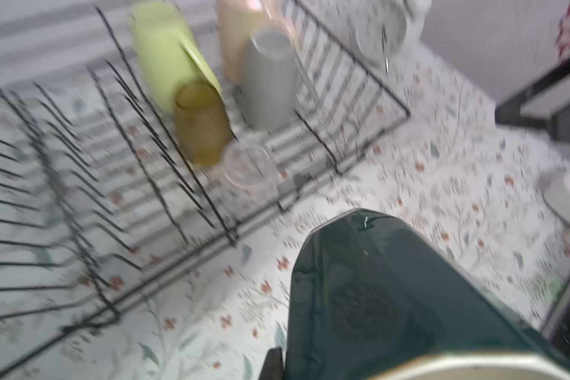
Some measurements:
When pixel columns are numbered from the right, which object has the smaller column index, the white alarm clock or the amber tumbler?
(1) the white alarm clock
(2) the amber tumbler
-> (1) the white alarm clock
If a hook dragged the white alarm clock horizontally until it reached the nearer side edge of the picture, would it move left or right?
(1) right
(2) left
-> (1) right
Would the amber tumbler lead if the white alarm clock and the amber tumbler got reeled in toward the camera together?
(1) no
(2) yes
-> (2) yes
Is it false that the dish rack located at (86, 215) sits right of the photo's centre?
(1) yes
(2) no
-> (1) yes
